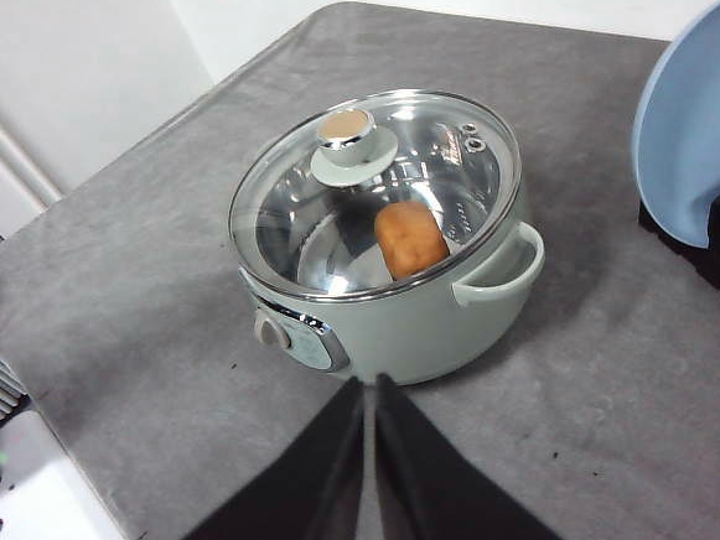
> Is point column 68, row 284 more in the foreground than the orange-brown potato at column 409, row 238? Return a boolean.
False
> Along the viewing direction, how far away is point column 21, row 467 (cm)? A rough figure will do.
Around 54 centimetres.
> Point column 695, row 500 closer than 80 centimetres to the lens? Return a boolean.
True
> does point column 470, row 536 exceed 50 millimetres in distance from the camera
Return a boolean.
True
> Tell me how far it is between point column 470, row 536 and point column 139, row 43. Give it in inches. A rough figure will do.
Around 64 inches.
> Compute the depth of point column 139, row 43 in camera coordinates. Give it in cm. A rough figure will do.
Around 145 centimetres.
